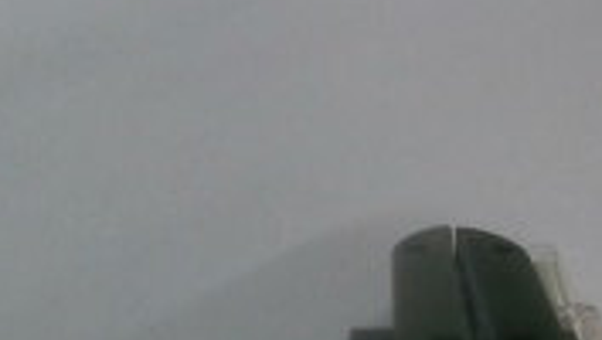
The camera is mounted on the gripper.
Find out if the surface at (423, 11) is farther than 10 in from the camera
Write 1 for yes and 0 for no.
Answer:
0
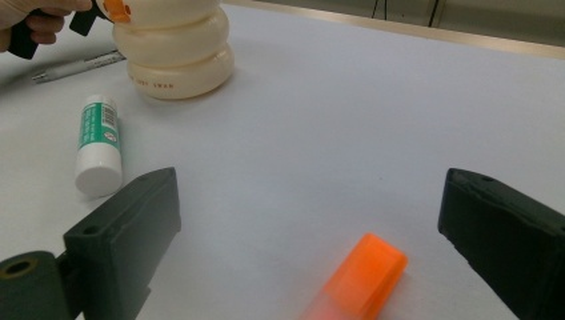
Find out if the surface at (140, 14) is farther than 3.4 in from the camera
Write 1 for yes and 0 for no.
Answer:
1
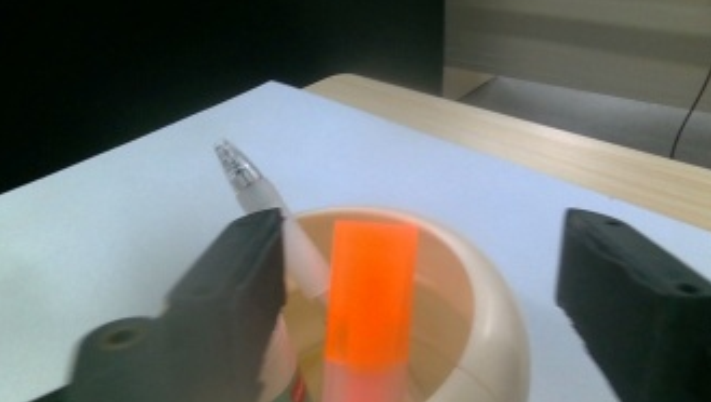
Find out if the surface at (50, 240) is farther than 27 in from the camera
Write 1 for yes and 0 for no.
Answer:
0
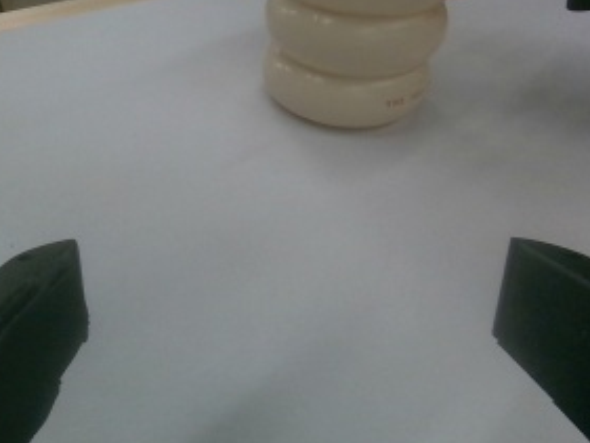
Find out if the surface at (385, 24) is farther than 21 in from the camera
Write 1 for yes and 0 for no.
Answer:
0
